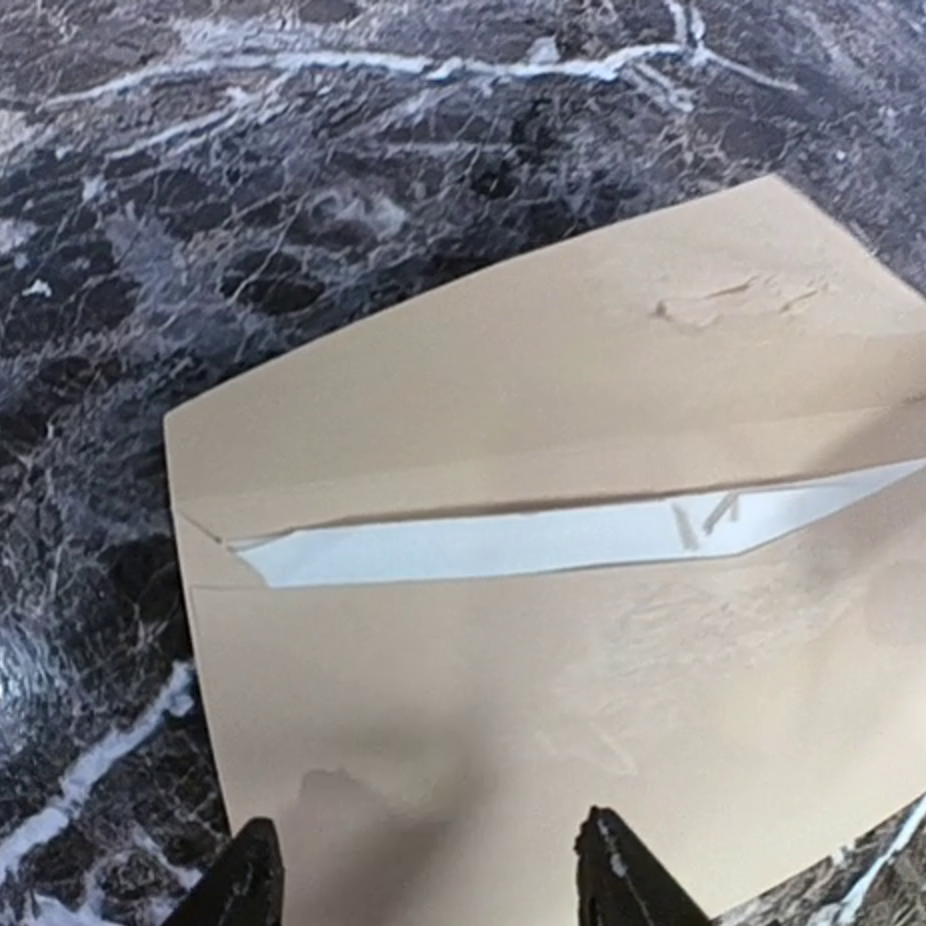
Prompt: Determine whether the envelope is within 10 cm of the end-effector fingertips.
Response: Yep.

